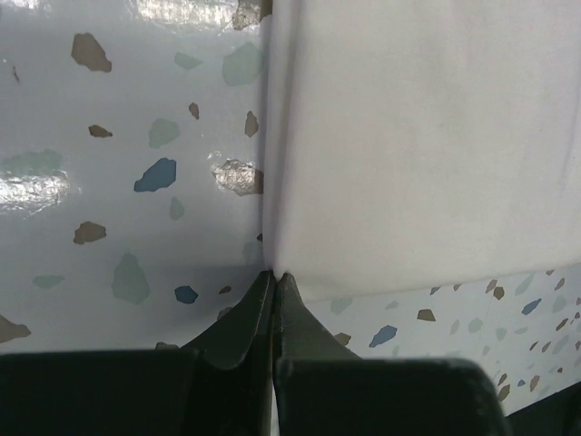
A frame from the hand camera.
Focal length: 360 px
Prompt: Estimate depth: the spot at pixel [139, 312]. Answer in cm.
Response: about 13.5 centimeters

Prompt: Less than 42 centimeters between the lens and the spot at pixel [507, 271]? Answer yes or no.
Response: yes

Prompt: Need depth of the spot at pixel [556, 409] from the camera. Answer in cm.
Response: about 35.1 centimeters

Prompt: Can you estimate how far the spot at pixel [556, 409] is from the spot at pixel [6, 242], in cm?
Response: about 46.3 centimeters

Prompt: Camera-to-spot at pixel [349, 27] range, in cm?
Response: about 12.2 centimeters

